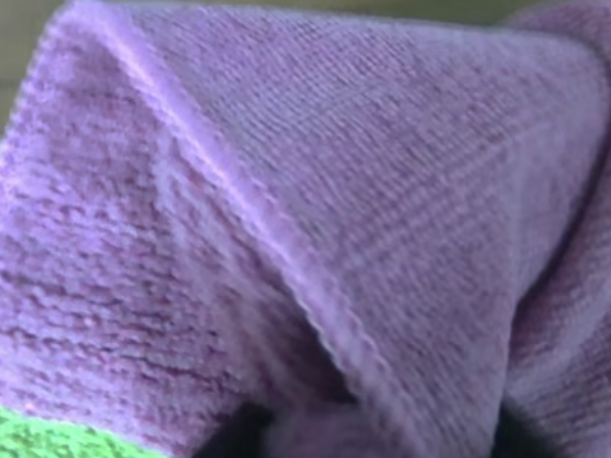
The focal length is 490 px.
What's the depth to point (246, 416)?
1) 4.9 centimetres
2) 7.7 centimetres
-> 2
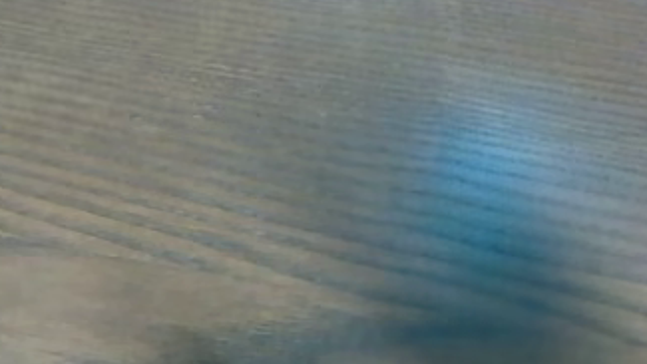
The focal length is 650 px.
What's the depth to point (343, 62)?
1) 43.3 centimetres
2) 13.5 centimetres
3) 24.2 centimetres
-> 3
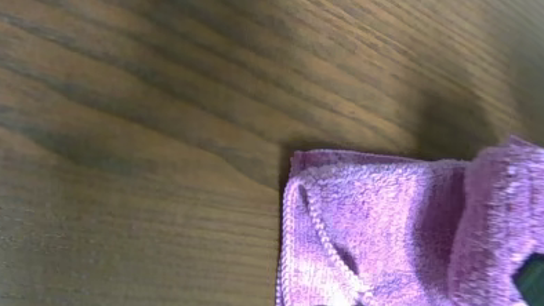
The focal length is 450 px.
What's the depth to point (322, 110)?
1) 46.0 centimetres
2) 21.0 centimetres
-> 2
